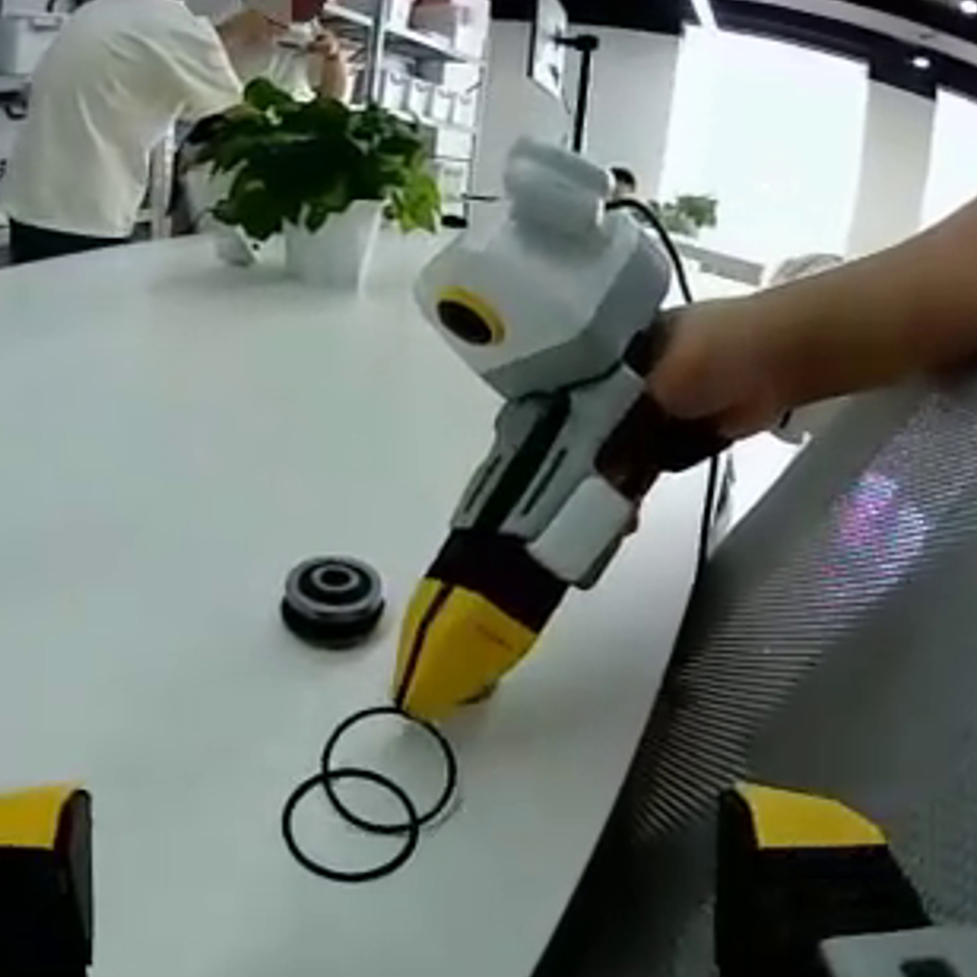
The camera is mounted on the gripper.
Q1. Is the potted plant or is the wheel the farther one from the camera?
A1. The potted plant lies farther out.

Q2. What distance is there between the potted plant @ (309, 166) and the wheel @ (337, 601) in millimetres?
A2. I get 766 millimetres.

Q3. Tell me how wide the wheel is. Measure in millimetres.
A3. About 44 millimetres, judging by the image.

